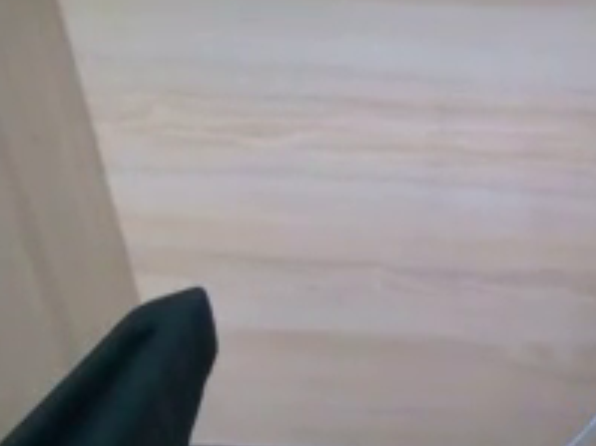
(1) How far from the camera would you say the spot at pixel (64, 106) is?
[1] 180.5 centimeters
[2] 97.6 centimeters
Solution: [2] 97.6 centimeters
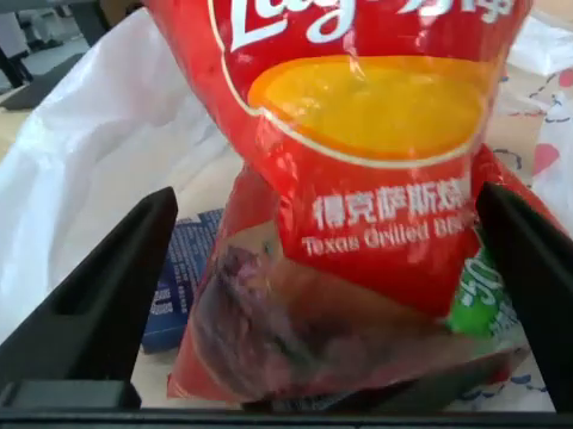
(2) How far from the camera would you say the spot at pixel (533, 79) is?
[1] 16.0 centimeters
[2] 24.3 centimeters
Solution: [2] 24.3 centimeters
